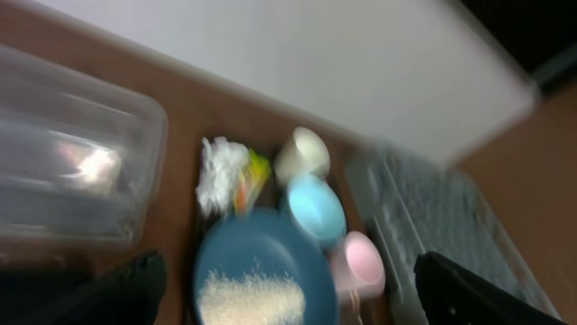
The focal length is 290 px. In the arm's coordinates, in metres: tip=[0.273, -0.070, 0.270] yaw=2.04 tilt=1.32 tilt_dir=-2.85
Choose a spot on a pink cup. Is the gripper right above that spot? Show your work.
Pink cup: at (357, 269)
Where the gripper would land: below the image
Offset right in the image ≈ 0.259 m
Offset up in the image ≈ 0.155 m
Image right, in the arm's axes = (cos(yaw), sin(yaw)) = (cos(2.04), sin(2.04)) = (-0.452, 0.892)
Image up, in the arm's axes = (-sin(yaw), cos(yaw)) = (-0.892, -0.452)
Move = offset right * image right + offset up * image up = 0.259 * (-0.452, 0.892) + 0.155 * (-0.892, -0.452) = (-0.255, 0.161) m
Goal = tip + move = (0.273, -0.070) + (-0.255, 0.161) = (0.018, 0.091) m
Distance to move = sqrt((-0.255)^2 + 0.161^2) = 0.302 m
Lined up (within 0.02 m)? 0.302 >= 0.02, so no
